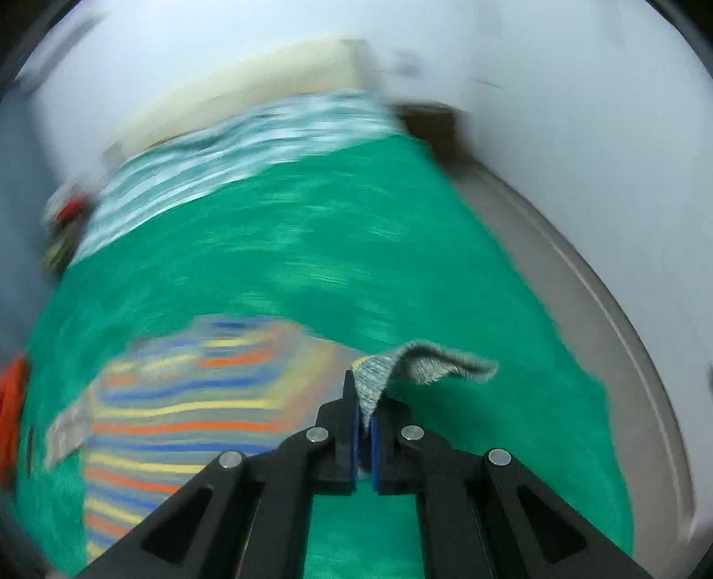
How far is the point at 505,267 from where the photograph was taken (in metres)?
0.31

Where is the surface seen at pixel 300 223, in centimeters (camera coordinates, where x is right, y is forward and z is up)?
(-9.9, 47.9, 11.8)

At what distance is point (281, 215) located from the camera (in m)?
0.52

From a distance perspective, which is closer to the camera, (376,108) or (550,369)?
(550,369)

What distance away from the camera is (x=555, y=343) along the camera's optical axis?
227 millimetres

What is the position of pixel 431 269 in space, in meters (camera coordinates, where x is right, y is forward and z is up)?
(0.089, 0.321, 0.024)

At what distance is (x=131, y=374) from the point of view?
0.30 metres

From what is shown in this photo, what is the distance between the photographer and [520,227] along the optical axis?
1.07m

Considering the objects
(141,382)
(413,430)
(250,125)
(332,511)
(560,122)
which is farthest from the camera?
(250,125)

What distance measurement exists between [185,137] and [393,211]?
1.31 metres

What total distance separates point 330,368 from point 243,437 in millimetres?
115

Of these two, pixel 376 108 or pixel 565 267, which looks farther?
pixel 376 108

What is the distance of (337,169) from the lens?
631 millimetres

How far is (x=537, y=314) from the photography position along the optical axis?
0.25 meters

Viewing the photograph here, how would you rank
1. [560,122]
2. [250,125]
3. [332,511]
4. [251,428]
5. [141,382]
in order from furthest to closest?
1. [250,125]
2. [560,122]
3. [141,382]
4. [251,428]
5. [332,511]

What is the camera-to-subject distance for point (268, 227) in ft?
1.64

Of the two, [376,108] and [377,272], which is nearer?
[377,272]

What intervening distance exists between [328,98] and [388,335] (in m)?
1.24

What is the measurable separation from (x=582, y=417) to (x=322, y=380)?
0.837 ft

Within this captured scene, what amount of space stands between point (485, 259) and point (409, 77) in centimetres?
156.2

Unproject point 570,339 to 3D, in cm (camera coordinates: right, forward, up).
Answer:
(65.2, 65.3, -14.3)

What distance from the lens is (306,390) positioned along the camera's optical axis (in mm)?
256

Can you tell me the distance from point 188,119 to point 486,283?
1.59m
